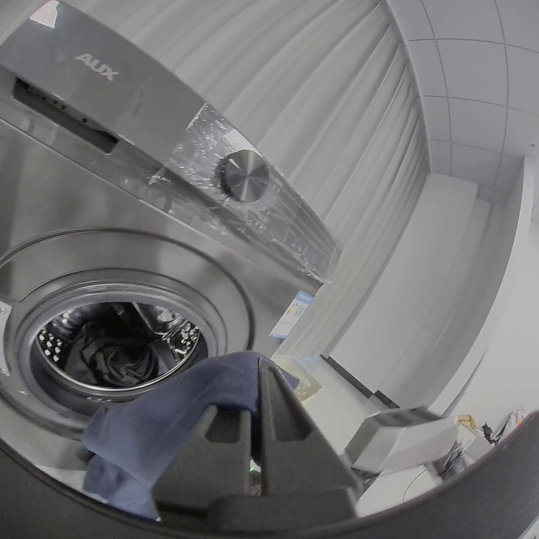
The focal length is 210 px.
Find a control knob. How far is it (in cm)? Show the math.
Pixel: (242, 174)
Opposite edges: (236, 151), (253, 202)
Span in the image = sqrt((253 - 236)^2 + (202 - 151)^2) = 54 px
Real span ≈ 6.2 cm
Distance from the camera = focal length * real span / span in the image = 210 * 6.2 / 54 = 24.1 cm
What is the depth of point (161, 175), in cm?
18.6
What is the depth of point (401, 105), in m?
1.19
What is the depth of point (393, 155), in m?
1.38
